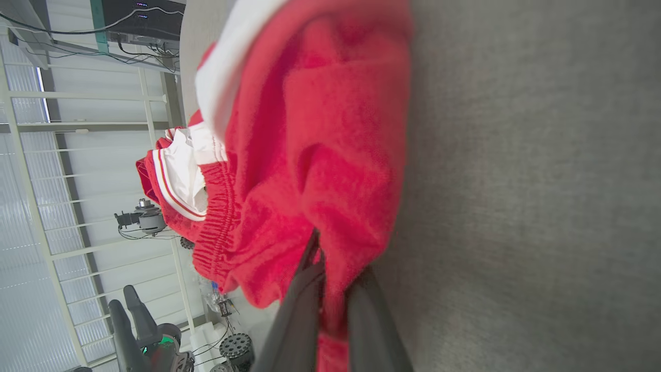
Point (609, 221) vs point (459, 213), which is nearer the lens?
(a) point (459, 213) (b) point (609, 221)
(b)

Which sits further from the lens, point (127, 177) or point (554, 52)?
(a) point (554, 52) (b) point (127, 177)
(b)

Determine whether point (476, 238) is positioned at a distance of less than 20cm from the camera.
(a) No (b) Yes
(b)

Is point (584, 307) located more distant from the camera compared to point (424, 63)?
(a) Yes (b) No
(b)

